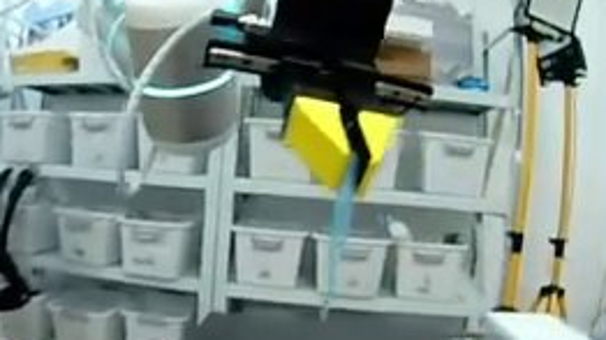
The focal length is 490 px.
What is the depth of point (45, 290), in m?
2.28
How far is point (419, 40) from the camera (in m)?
1.91
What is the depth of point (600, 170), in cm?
205.3
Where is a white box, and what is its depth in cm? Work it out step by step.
Location: (156, 246)
Endpoints: (123, 248), (193, 248)
Apparent size = 193 − 123 = 70 px
Physical size ≈ 28.4 cm
Distance = focal length × physical size ÷ apparent size = 490 × 28.4 ÷ 70 = 198.8 cm
